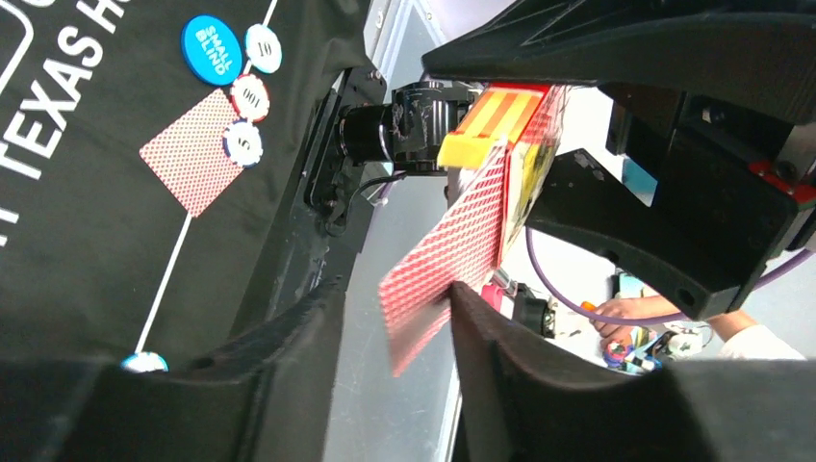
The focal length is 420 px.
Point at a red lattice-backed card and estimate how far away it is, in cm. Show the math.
Position in the image: (185, 158)
Edges: (178, 120), (230, 182)
Size in the image = √((230 - 178)² + (182 - 120)²) = 81 px
True size ≈ 6.1 cm
Depth = focal length · true size / size in the image = 420 · 6.1 / 81 = 31.6 cm
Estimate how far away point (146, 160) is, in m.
0.286
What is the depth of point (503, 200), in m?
0.142
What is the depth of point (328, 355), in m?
0.108
